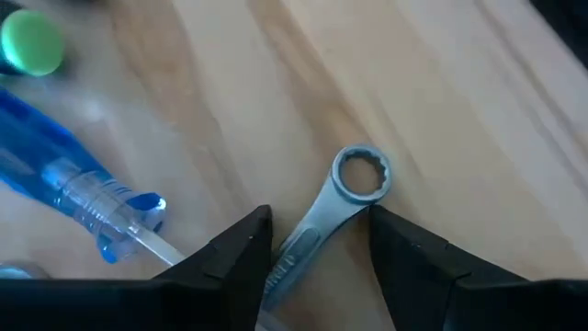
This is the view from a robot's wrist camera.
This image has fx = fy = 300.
How far would the fingers have to move in a straight line to touch the silver wrench at <358, 177>?
[A] 4.1 centimeters
[B] 2.0 centimeters
[C] 8.3 centimeters
[D] 1.0 centimeters
Answer: B
